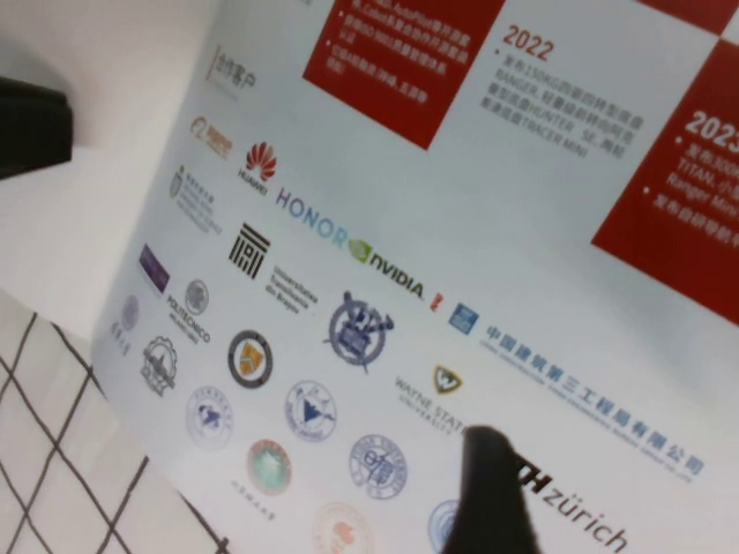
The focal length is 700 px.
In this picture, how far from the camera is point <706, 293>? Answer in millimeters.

about 155 millimeters

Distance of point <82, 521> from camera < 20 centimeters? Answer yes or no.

no

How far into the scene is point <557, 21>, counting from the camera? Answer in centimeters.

about 17.2 centimeters

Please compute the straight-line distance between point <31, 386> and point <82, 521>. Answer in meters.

about 0.064 meters

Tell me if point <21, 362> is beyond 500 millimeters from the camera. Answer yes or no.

no

